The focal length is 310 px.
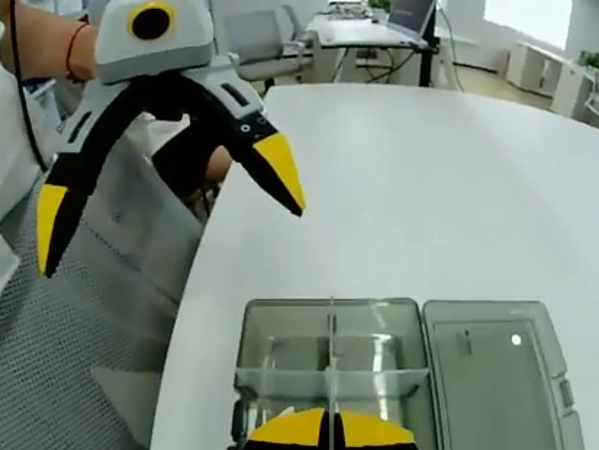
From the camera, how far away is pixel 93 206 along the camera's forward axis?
234mm

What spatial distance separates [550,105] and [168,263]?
482.8 cm

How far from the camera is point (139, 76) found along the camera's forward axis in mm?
173

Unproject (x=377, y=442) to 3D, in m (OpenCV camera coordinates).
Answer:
(0.022, 0.064, 0.073)

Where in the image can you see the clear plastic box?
[279, 356]

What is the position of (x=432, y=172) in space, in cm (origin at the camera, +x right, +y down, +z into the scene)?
(17.7, -7.7, 38.4)

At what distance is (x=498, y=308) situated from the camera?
0.628 feet

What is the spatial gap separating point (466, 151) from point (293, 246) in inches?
12.79

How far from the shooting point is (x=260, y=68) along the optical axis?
237.0 cm

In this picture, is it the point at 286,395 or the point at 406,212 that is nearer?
the point at 286,395

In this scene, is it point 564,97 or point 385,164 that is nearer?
point 385,164

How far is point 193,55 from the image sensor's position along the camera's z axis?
176 millimetres

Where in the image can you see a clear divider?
(331, 340)

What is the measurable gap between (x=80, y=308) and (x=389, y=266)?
0.28 metres

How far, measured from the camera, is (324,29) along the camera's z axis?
0.84m

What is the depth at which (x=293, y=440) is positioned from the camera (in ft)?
0.24

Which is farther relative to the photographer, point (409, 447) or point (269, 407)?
point (269, 407)

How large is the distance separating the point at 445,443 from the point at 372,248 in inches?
7.61

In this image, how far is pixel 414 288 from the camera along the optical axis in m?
0.25
